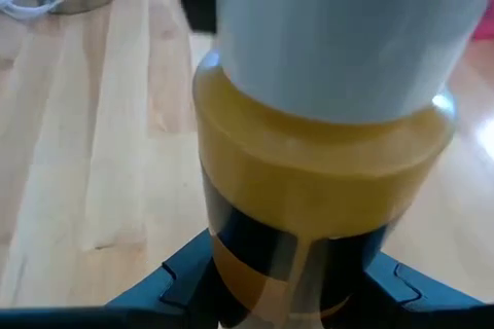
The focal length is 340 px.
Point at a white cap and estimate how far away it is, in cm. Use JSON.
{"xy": [340, 61], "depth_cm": 4.3}
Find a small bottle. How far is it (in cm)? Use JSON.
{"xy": [323, 102], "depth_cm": 4.7}
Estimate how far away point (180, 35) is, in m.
0.36
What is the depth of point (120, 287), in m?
0.20
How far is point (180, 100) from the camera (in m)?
0.30
